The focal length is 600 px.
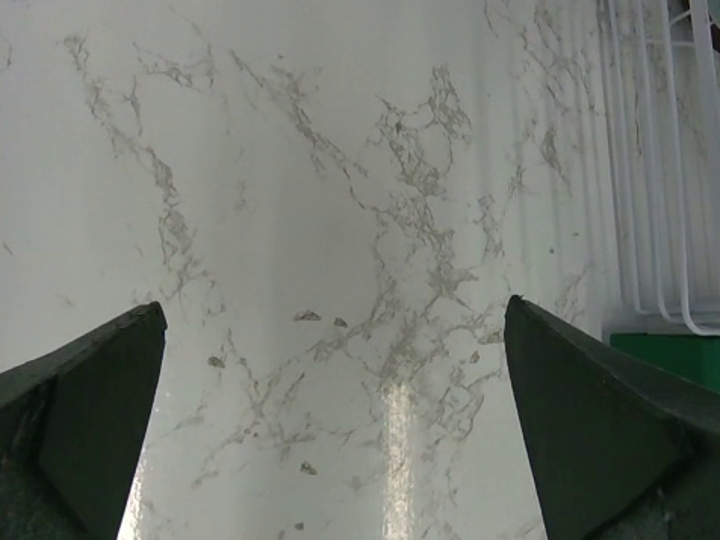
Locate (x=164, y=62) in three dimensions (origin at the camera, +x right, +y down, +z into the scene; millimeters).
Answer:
(-123, -130, 360)

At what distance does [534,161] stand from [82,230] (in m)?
0.299

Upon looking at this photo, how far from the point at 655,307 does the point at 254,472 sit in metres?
0.297

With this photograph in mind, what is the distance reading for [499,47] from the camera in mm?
415

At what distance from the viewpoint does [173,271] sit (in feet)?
1.158

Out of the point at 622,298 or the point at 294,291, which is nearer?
the point at 294,291

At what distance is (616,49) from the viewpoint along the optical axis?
43.1cm

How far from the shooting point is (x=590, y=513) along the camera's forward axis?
10.2cm

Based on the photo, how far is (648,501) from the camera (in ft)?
0.272

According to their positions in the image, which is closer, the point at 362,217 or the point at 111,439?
the point at 111,439

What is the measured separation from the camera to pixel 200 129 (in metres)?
0.363

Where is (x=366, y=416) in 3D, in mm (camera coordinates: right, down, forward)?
(4, 91, 374)

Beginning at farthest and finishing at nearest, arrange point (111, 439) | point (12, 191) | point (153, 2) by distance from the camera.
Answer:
point (153, 2)
point (12, 191)
point (111, 439)

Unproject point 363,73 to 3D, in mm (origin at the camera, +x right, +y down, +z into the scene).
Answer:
(2, -131, 390)

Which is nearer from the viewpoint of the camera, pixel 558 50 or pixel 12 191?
pixel 12 191

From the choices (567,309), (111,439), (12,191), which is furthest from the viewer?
(567,309)

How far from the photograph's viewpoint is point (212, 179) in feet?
1.188

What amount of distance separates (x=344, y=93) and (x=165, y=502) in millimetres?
274

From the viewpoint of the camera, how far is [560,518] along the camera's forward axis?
4.55 inches

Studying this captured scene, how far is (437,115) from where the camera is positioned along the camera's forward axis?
400 millimetres

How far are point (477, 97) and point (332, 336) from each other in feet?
0.630

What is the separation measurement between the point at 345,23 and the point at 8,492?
0.368m

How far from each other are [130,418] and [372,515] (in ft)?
0.912
